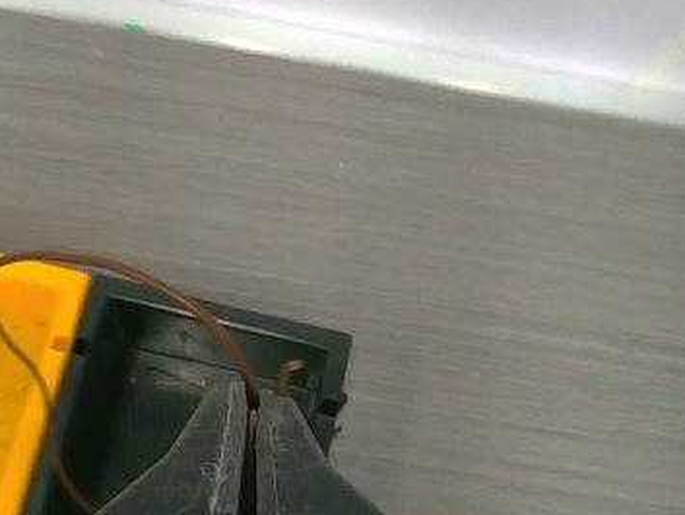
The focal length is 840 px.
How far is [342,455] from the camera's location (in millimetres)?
433

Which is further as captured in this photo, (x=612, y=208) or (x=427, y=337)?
(x=612, y=208)

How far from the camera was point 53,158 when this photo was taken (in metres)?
0.475

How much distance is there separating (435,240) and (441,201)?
2.5 cm

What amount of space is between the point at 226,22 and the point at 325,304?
0.192m

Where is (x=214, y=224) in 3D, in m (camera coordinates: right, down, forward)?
(-0.073, -0.018, 0.472)

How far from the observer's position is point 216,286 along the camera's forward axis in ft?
1.504

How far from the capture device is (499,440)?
447 millimetres

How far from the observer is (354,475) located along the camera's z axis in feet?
1.413

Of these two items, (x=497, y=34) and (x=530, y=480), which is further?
(x=497, y=34)

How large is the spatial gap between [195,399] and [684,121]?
1.135 ft

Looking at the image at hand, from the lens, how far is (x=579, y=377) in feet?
1.531

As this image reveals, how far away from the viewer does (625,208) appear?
510 millimetres

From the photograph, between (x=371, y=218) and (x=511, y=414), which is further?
(x=371, y=218)

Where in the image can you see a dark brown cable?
[22,253]

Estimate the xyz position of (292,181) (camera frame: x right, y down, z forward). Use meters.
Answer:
(-0.030, -0.043, 0.488)

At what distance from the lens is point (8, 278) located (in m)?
0.370

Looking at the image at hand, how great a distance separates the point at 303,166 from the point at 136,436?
0.598 feet
